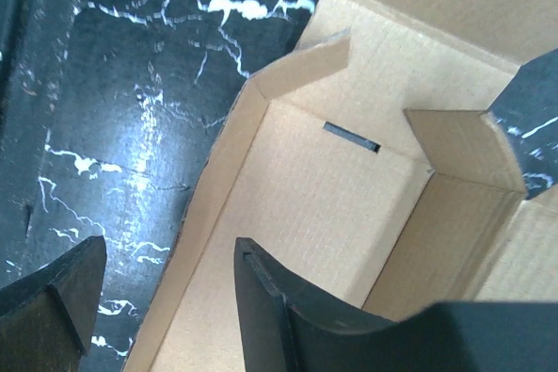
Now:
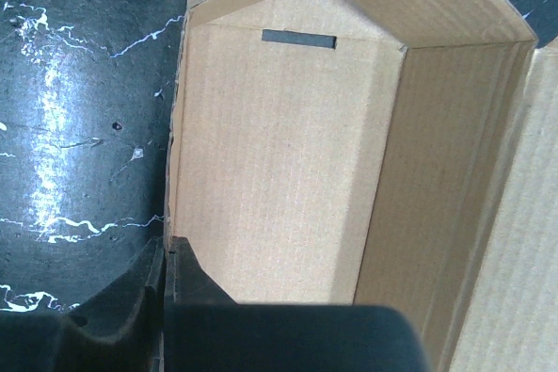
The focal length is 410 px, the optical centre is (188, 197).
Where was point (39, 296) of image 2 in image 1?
[122, 303]
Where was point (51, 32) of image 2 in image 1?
[164, 106]
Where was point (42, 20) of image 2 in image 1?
[159, 98]
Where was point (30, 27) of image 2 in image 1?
[150, 102]
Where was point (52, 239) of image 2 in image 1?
[140, 259]
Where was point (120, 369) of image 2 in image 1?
on the gripper
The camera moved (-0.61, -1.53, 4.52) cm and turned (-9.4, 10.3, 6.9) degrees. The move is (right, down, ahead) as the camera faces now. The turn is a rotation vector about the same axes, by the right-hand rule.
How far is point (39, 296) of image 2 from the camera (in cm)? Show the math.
In image 1: (122, 303)
Lens distortion: small
With the camera's turn undone = (122, 303) rotated by (9.4, -10.3, -6.9) degrees = (56, 248)
Disparity in y = 248 - 296 = -48 px
Pixels from centre = 248 - 197 = 51 px
Depth = (focal length · move down - pixels from centre · move ahead) / disparity = (410 · (-1.53) - 51 · 4.52) / (-48) = (-627.3 - 230.52) / (-48) = -857.82 / (-48) = 17.9 cm
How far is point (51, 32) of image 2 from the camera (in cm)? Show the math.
In image 1: (164, 106)
Lens distortion: small
With the camera's turn undone = (164, 106) rotated by (9.4, -10.3, -6.9) degrees = (69, 37)
Disparity in x = 69 - 51 = 18 px
Pixels from centre = 69 - 188 = -119 px
Depth = (focal length · move right - pixels from centre · move ahead) / disparity = (410 · (-0.61) - (-119) · 4.52) / 18 = (-250.1 - (-537.88)) / 18 = 287.78 / 18 = 16.0 cm
